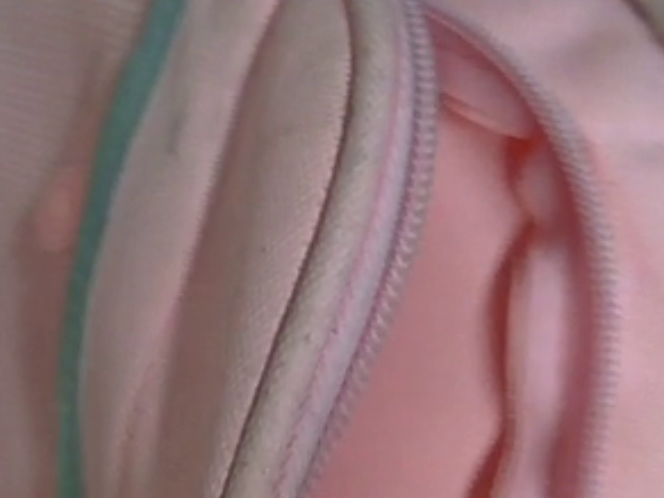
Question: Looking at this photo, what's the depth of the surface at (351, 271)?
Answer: Measured from the camera, the surface at (351, 271) is 9.4 cm away.

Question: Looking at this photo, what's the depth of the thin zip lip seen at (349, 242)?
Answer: Measured from the camera, the thin zip lip seen at (349, 242) is 9.4 cm away.

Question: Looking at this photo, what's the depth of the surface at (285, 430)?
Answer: Measured from the camera, the surface at (285, 430) is 8.9 cm away.

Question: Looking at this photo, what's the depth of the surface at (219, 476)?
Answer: Measured from the camera, the surface at (219, 476) is 8.8 cm away.

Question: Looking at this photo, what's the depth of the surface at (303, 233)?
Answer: Measured from the camera, the surface at (303, 233) is 9.5 cm away.

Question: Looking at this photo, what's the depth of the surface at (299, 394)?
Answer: Measured from the camera, the surface at (299, 394) is 9.0 cm away.

